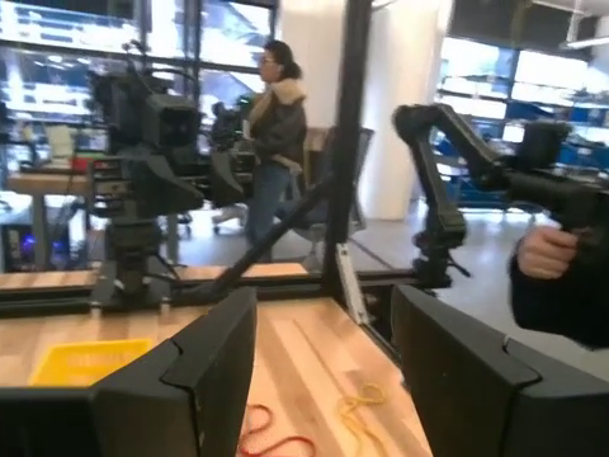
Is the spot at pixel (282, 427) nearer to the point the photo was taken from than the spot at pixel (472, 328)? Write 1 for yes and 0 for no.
0

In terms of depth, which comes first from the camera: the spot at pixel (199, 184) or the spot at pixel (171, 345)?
the spot at pixel (171, 345)

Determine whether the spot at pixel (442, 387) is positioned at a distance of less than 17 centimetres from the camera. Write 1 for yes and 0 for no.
1

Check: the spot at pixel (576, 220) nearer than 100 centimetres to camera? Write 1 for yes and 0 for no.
1

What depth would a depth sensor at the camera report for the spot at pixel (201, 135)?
45.1 centimetres

